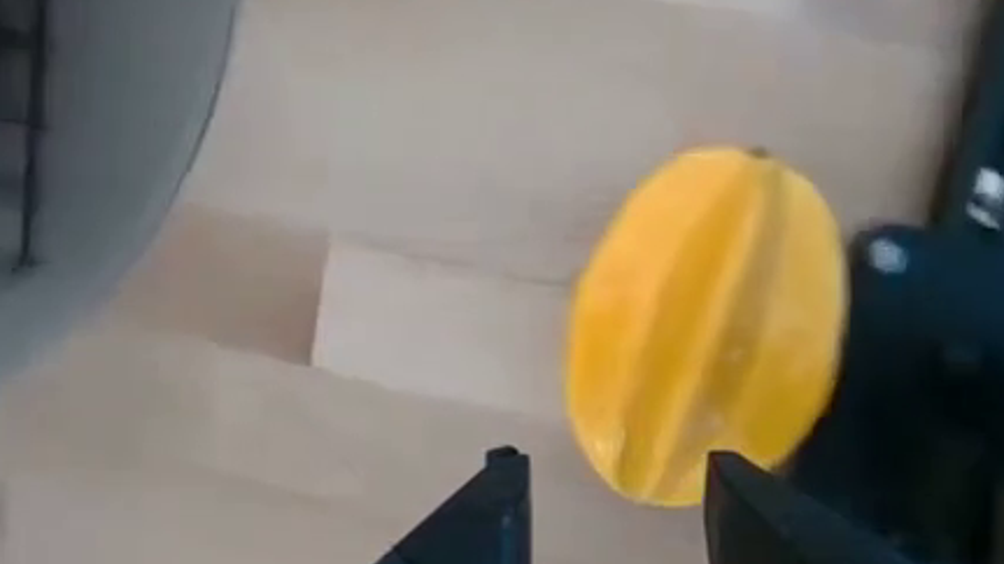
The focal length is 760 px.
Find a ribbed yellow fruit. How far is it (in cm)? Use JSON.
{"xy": [709, 297], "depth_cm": 19.9}
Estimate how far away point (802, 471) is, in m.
0.224
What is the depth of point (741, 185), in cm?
20.0
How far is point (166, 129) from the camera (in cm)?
26.2
